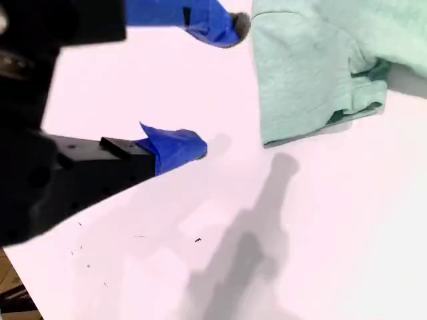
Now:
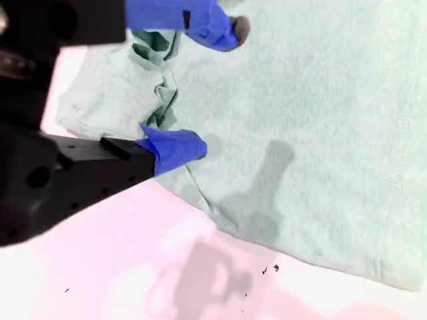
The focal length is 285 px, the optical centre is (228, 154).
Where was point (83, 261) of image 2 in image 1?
[216, 236]
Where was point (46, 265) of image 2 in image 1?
[159, 229]
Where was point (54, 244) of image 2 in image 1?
[174, 206]
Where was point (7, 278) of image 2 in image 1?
[103, 233]
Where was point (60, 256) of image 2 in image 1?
[181, 222]
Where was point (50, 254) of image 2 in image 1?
[167, 217]
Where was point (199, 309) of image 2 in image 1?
out of view
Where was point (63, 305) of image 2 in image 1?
[177, 285]
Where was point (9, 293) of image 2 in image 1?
[102, 251]
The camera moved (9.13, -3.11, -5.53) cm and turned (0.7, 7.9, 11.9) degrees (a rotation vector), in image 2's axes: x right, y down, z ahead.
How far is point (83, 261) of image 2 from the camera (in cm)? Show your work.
Match in image 1: (216, 236)
Lens distortion: too large to triangulate
Depth ≈ 22.4 cm
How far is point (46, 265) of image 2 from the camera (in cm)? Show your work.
Match in image 1: (159, 229)
Lens distortion: too large to triangulate
Depth ≈ 24.8 cm
